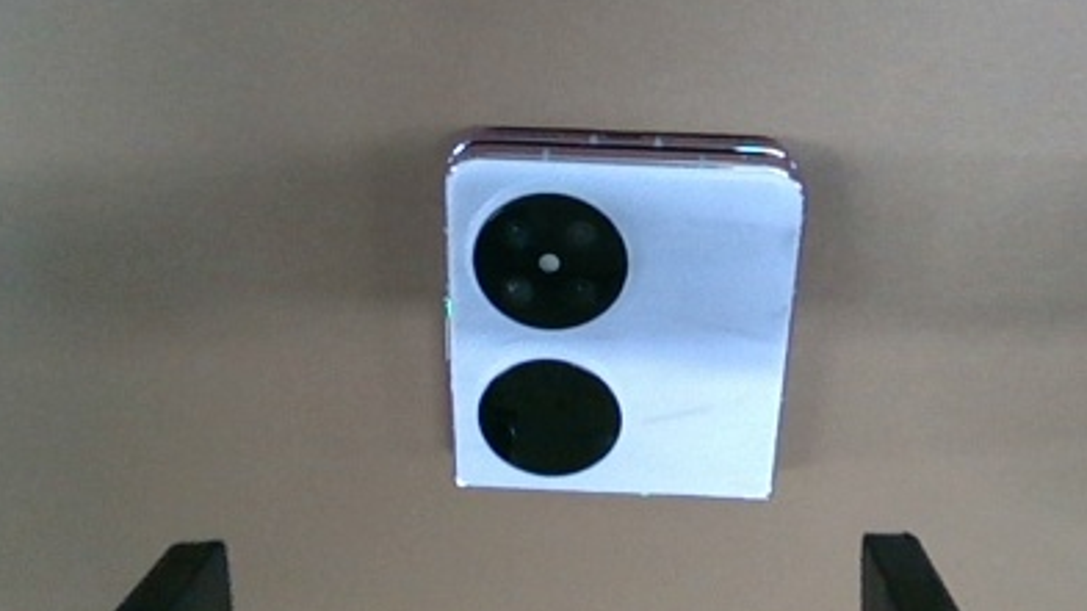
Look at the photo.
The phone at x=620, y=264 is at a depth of 22.8 cm.
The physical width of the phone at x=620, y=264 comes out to 7.4 cm.
